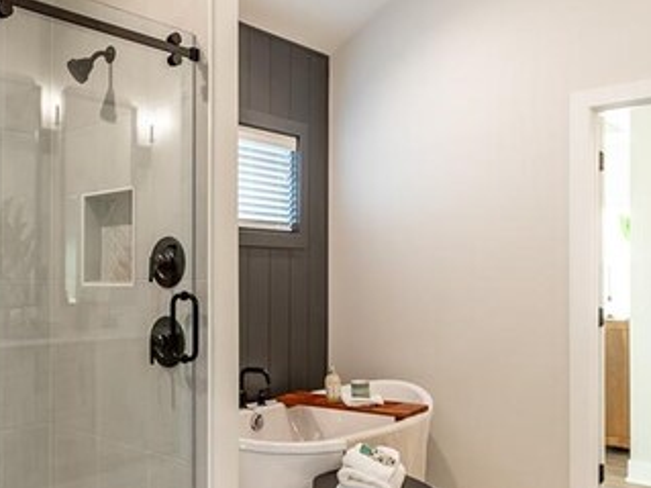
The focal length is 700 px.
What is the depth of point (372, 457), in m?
2.51
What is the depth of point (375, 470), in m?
2.45
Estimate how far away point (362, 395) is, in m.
3.60
